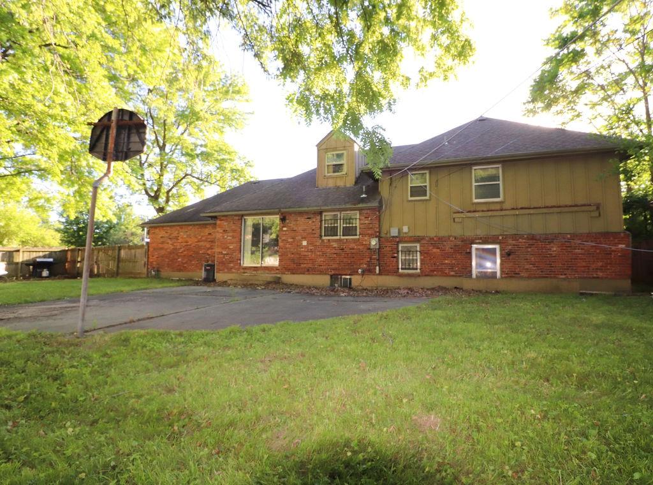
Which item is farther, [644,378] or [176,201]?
[176,201]

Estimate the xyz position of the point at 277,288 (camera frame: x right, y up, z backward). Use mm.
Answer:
(-1777, -1684, -12234)

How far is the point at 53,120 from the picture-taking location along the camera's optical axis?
28.0 feet

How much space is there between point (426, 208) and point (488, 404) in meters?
10.0

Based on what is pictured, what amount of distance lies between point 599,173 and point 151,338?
12764 millimetres

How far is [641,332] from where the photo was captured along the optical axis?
512cm

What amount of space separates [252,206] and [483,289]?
953 cm

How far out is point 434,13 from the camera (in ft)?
12.5

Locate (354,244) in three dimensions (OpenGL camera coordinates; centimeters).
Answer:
(109, -9, -1288)

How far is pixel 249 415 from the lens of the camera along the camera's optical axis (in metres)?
2.54

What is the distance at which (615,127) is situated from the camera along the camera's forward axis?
454 inches

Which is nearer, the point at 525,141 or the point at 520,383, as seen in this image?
the point at 520,383

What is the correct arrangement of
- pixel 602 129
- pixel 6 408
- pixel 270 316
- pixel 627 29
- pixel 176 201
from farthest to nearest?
pixel 176 201 → pixel 602 129 → pixel 627 29 → pixel 270 316 → pixel 6 408

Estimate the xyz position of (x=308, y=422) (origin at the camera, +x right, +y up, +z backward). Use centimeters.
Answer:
(-13, -131, -245)

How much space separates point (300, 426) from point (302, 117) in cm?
345

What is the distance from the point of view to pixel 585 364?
12.0 ft

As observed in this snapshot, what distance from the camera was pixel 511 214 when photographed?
1116 centimetres

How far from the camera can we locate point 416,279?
1198 cm

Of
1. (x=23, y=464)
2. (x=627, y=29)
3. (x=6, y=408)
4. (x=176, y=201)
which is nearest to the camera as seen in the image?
(x=23, y=464)

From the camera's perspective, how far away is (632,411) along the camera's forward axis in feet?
8.57

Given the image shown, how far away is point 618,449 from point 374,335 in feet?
10.1

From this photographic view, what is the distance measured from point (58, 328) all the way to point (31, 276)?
18.7 metres

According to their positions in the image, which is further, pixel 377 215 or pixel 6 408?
pixel 377 215
